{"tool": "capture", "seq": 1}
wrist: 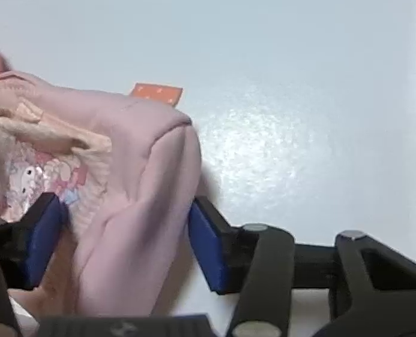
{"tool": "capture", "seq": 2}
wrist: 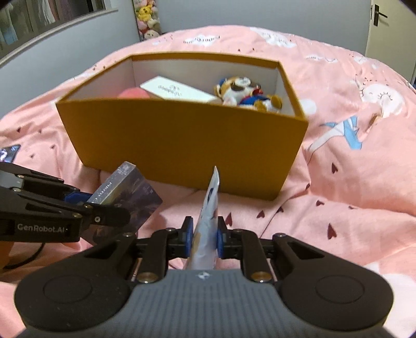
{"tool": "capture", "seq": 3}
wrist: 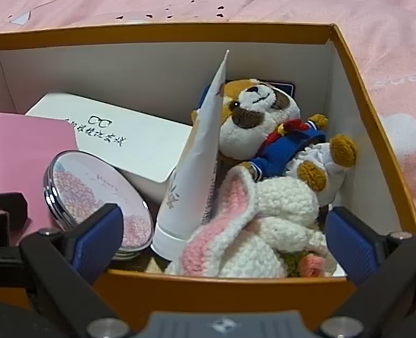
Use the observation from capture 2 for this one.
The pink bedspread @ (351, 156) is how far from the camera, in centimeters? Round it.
Around 20cm.

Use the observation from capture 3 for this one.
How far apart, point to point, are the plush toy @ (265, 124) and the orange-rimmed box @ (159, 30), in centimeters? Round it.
roughly 12cm

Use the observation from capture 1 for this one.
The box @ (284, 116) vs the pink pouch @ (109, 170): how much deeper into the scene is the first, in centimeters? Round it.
Close to 8cm.

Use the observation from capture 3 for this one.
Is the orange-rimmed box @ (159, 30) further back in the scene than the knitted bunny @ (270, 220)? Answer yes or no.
Yes.

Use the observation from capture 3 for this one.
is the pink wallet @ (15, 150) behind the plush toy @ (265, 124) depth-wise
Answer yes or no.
No.

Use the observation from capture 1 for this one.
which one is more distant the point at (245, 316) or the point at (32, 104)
Farther: the point at (32, 104)

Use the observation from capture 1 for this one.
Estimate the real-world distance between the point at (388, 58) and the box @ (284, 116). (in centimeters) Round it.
I'd say 6cm.

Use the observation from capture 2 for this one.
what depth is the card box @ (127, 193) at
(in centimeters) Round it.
Roughly 18cm.

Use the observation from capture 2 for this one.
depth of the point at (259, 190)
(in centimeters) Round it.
I'd say 23cm.

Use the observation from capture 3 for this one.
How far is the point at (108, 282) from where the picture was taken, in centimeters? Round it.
Somewhere near 15cm.

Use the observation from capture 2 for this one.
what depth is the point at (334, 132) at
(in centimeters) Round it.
The camera is 24cm from the point at (334, 132).

